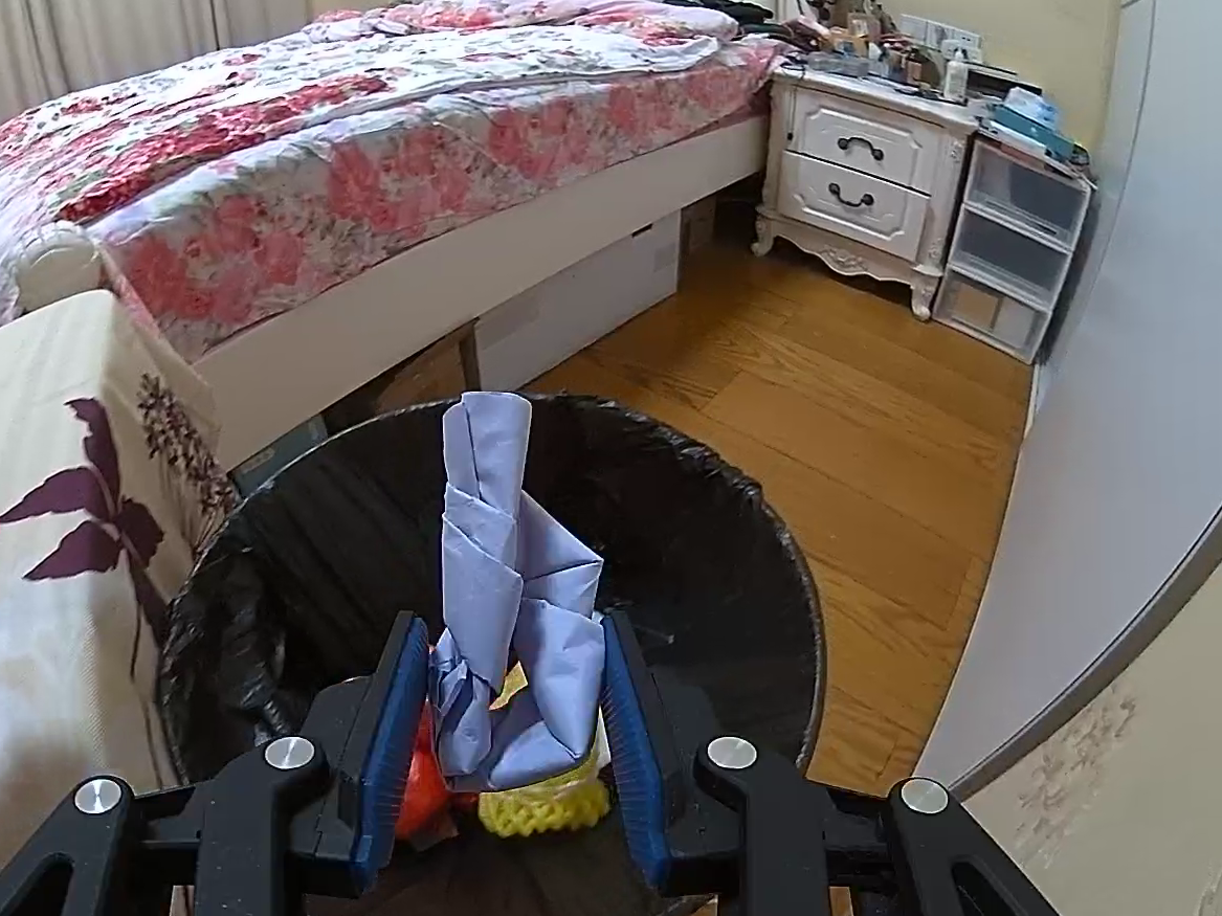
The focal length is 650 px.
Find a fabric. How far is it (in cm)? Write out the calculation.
Pixel: (520, 579)
Edges: (514, 787), (527, 400)
Apparent size = √((527 − 514)² + (787 − 400)²) = 387 px
True size ≈ 7.1 cm
Distance = focal length × true size ÷ apparent size = 650 × 7.1 ÷ 387 = 11.9 cm
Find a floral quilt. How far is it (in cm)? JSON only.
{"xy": [241, 181], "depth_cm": 61.8}
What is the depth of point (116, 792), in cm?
6.1
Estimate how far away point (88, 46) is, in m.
1.83
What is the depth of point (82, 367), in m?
0.28
